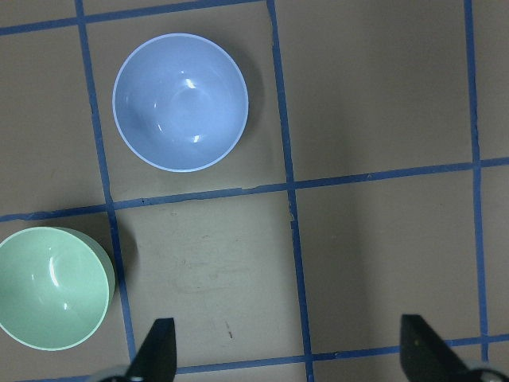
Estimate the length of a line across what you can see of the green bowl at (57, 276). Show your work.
Physical span ≈ 14.6 cm
Edge pixels: (57, 228), (57, 349)
Span in the image = 349 - 228 = 121 px
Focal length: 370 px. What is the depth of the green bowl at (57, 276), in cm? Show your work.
Depth = focal length · physical span / span in the image = 370 · 14.6 / 121 = 44.6 cm
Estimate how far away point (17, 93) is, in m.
0.479
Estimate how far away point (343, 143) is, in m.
0.475
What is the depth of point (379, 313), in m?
0.495
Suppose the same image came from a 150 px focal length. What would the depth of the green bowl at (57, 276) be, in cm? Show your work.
Depth = focal length · physical span / span in the image = 150 · 14.6 / 121 = 18.1 cm
